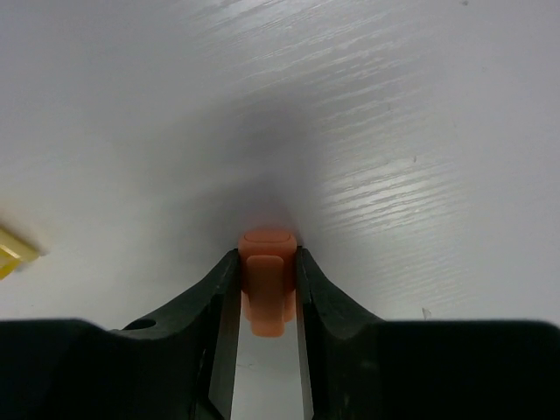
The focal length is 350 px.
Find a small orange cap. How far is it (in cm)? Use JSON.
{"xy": [267, 280], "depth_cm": 13.8}
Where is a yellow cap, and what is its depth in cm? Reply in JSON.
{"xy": [13, 248], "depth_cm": 14.3}
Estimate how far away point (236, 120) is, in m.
0.130
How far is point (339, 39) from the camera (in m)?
0.118
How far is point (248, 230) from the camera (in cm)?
14.8
